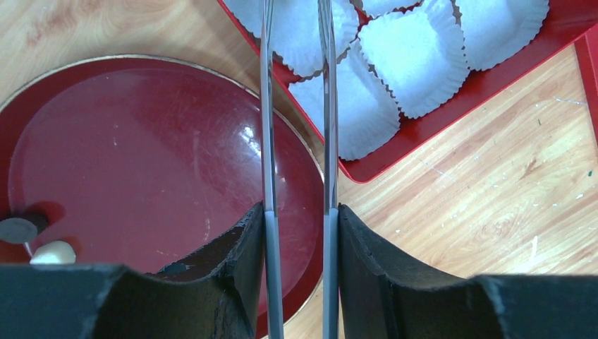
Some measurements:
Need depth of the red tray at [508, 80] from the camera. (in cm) 21.0 cm
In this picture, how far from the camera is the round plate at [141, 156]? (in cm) 26.4 cm
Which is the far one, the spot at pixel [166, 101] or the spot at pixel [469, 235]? the spot at pixel [469, 235]
